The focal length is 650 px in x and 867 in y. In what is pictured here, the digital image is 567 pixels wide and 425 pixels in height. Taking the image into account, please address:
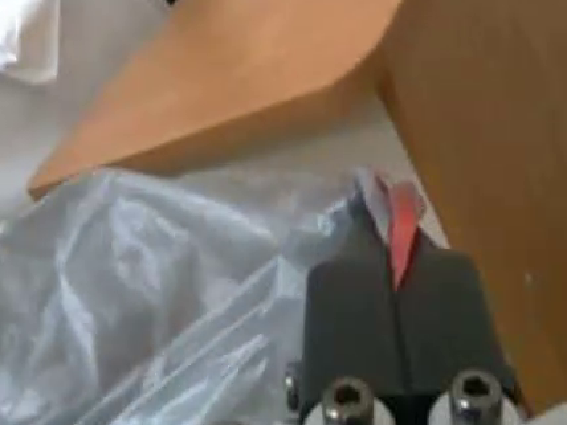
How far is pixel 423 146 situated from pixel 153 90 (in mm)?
262

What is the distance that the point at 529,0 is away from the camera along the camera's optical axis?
404 mm

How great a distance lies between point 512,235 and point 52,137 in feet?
1.518

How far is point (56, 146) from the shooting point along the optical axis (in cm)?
65.2

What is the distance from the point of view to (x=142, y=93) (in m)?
0.524

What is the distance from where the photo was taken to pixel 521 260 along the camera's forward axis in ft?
1.224

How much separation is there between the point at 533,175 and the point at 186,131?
21.4cm

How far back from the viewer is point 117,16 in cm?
72.9

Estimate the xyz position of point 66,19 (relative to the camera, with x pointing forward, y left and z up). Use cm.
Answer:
(67.2, 21.9, 14.9)

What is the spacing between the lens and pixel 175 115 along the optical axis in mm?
428

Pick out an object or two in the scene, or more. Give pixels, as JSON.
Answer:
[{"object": "table", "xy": [293, 1]}]

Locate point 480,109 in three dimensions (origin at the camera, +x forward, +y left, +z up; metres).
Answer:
(0.352, -0.111, 0.044)

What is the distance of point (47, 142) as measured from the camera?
0.647 meters

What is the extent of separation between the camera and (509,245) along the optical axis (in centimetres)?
36.3
